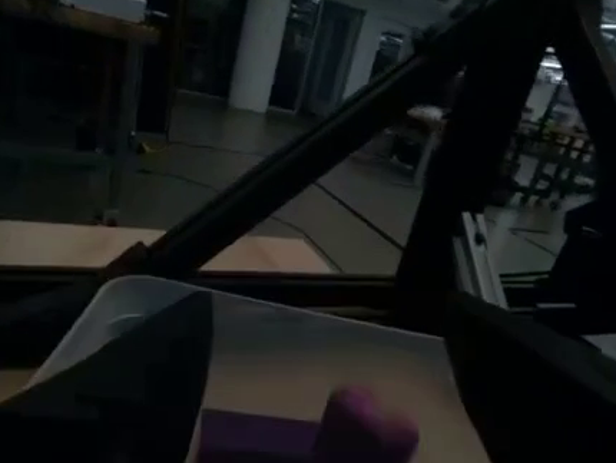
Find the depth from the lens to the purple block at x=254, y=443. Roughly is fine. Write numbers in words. Eight inches.
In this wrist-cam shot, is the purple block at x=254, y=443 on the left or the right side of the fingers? Left.
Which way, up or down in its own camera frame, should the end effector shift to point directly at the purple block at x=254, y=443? Down.
